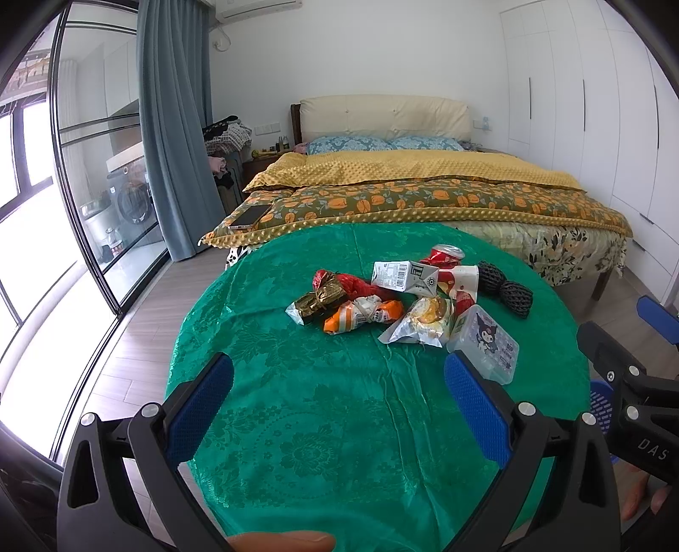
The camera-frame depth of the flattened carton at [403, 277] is 309 millimetres.
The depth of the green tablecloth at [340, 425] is 243 millimetres.
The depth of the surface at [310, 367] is 310 millimetres.
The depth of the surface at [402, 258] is 498 millimetres.
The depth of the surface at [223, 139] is 1841 millimetres.
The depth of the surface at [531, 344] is 293 millimetres.
